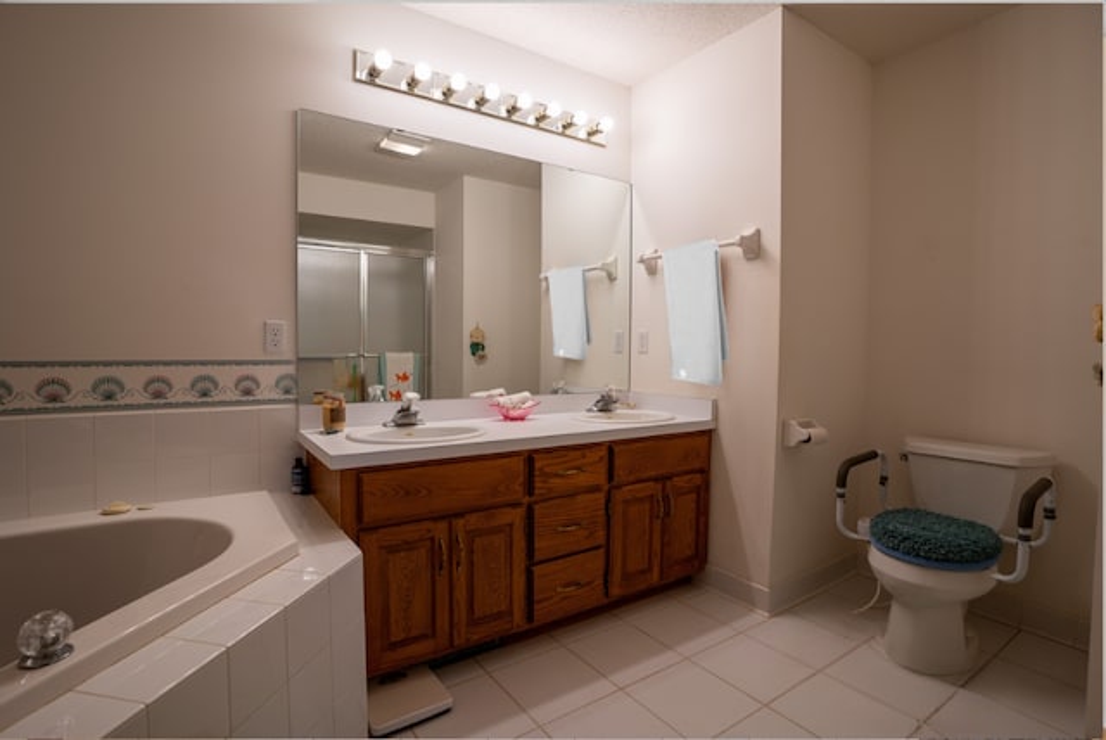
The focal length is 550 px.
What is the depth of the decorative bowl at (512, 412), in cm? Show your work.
Opposite edges: (491, 406), (537, 405)
Physical span ≈ 18.5 cm
Span in the image = √((537 − 491)² + (406 − 405)²) = 46 px
Distance = focal length × physical span / span in the image = 550 × 18.5 / 46 = 221.2 cm
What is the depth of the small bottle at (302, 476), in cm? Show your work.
Opposite edges: (299, 456), (301, 495)
Physical span ≈ 12.8 cm
Span in the image = √((301 − 299)² + (495 − 456)²) = 39 px
Distance = focal length × physical span / span in the image = 550 × 12.8 / 39 = 180.5 cm
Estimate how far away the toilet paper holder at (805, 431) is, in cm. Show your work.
Opposite edges: (783, 433), (827, 433)
Physical span ≈ 17.0 cm
Span in the image = 827 − 783 = 44 px
Distance = focal length × physical span / span in the image = 550 × 17.0 / 44 = 212.5 cm
